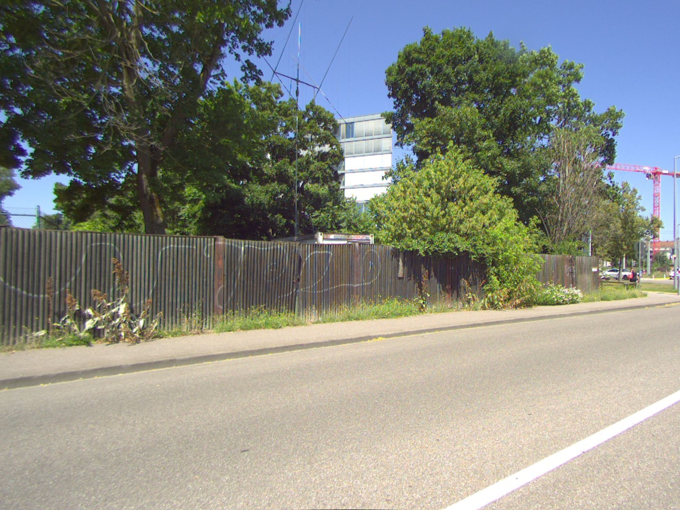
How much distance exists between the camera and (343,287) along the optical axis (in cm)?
1171

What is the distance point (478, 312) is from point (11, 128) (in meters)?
15.6

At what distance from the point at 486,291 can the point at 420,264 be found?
2.77m

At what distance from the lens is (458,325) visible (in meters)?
10.6

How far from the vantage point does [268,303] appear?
10.4 metres

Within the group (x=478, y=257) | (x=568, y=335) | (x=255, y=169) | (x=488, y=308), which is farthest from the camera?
(x=255, y=169)

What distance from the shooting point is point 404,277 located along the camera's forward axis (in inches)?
517

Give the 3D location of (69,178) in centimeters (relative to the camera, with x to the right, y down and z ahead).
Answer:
(-1067, -289, 1684)

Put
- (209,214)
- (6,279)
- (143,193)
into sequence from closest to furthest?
(6,279), (143,193), (209,214)

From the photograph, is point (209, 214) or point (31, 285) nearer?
point (31, 285)

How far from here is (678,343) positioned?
26.4 ft

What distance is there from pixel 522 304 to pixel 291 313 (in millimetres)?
8959

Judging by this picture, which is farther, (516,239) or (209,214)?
(209,214)

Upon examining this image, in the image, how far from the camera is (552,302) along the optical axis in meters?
15.8

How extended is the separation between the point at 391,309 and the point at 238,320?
4.42 m

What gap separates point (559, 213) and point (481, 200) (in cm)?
495

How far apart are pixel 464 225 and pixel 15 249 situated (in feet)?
48.1

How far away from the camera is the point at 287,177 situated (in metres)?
31.1

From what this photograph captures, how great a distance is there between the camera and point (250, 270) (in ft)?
33.1

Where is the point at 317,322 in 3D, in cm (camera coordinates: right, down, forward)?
(-55, 161, 1034)

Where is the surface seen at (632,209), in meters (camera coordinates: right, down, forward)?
(24.53, -3.63, 34.48)

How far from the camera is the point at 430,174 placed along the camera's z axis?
59.3 feet

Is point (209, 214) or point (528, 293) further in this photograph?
point (209, 214)
